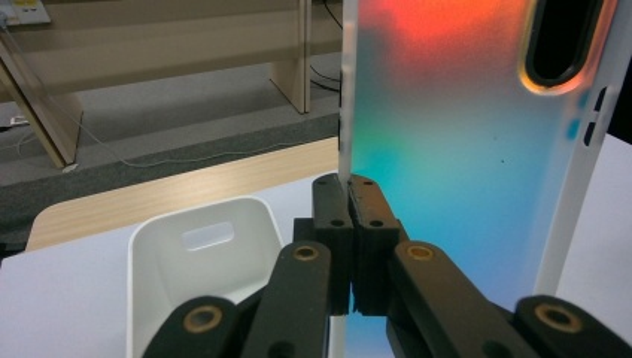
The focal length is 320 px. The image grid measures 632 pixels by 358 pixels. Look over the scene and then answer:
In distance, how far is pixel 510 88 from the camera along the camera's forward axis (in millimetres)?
141

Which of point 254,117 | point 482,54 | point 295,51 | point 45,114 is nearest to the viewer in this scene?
point 482,54

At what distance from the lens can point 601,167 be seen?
0.46 metres

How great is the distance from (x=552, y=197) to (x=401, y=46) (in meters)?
0.11

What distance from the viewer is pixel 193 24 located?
1355 millimetres

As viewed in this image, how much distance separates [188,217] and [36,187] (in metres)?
1.49

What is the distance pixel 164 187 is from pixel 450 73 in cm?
38.8

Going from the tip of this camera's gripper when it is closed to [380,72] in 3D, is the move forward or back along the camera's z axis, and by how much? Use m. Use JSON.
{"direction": "forward", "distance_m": 0.020}

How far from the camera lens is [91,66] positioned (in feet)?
4.24

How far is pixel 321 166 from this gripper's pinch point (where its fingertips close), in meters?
0.35

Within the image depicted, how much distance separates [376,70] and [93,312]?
0.30 metres

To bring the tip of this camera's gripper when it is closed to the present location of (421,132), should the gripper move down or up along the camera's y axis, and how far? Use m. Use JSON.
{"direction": "up", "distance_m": 0.029}

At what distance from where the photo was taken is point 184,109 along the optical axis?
6.087 feet

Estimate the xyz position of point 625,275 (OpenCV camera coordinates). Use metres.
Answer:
(0.310, 0.096, 0.322)

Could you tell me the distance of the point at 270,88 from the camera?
208.5cm

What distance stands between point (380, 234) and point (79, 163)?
5.682 feet

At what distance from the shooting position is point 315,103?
1.94m

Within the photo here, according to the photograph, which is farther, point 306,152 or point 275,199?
point 306,152

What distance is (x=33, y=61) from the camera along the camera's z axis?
1185mm

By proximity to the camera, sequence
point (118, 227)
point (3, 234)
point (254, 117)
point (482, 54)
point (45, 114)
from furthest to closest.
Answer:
point (254, 117) → point (45, 114) → point (3, 234) → point (118, 227) → point (482, 54)

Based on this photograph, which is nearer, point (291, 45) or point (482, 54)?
point (482, 54)

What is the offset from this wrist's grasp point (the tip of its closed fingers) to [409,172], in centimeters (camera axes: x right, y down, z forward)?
(3.5, -1.1, 4.1)

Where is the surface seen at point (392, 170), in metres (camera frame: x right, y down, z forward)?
(0.036, -0.004, 0.153)

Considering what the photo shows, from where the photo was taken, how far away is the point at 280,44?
155.5 centimetres

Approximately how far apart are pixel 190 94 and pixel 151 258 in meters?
1.98

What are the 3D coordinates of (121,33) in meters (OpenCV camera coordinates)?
(-0.773, -0.579, 1.275)
